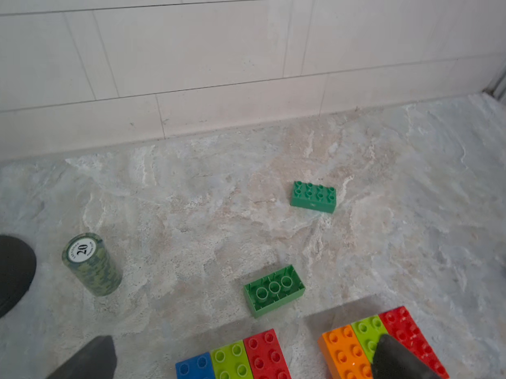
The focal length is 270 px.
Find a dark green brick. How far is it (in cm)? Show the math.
Pixel: (315, 197)
Edges: (292, 192), (335, 200)
Apparent span = sqrt((335 - 292)^2 + (200 - 192)^2) = 44 px
True span: about 6.2 cm
Depth = focal length * true span / apparent span = 270 * 6.2 / 44 = 38.0 cm
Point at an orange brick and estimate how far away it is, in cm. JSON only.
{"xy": [344, 358], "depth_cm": 24.3}
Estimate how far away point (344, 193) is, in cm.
42.3
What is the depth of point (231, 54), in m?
0.460
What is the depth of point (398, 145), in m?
0.501
